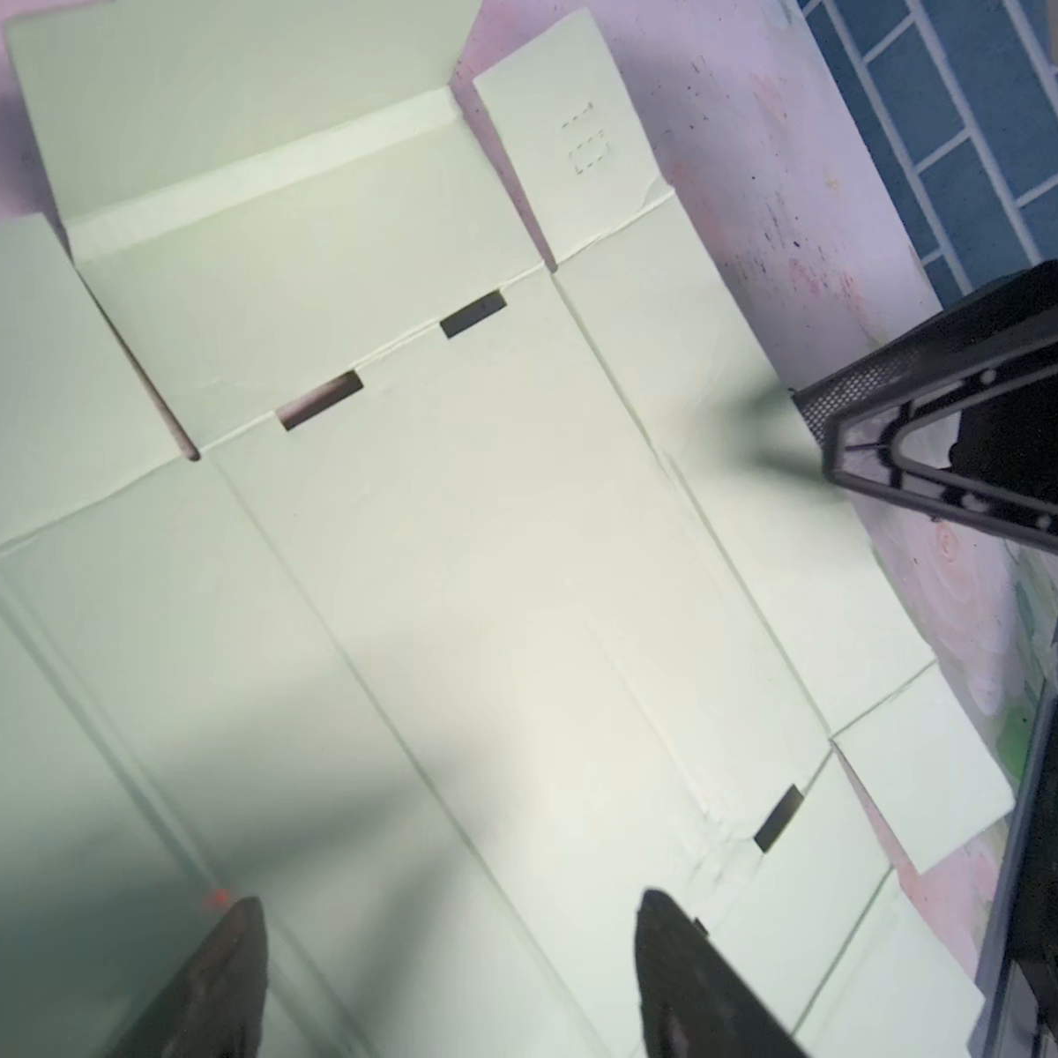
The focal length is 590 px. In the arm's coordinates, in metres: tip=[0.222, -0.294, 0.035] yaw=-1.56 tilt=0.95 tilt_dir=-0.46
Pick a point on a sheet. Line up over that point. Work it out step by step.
Sheet: at (449, 549)
Spot straight below the gripper: (376, 904)
Gap right in the image ~ 0.014 m
Gap up in the image ~ 0.069 m
Image right, in the arm's axes = (cos(yaw), sin(yaw)) = (cos(-1.56), sin(-1.56)) = (0.011, -1.000)
Image up, in the arm's axes = (-sin(yaw), cos(yaw)) = (1.000, 0.011)
Move = gap right * image right + gap up * image up = 0.014 * (0.011, -1.000) + 0.069 * (1.000, 0.011) = (0.069, -0.013) m
Target = tip + move = (0.222, -0.294) + (0.069, -0.013) = (0.291, -0.307) m
Distance to move = sqrt(0.069**2 + (-0.013)**2) = 0.070 m
Lined up before the move (within 0.02 m)? 0.070 >= 0.02, so no
